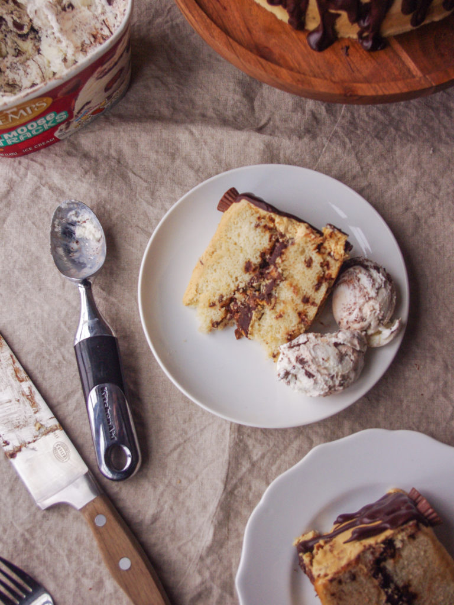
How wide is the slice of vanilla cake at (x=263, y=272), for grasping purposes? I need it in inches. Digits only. 4.4
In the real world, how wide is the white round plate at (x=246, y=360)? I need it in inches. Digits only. 7.9
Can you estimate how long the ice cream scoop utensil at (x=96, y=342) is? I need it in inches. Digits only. 8.2
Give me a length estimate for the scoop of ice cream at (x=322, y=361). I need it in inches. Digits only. 2.5
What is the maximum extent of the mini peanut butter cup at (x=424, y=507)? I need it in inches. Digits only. 1.2
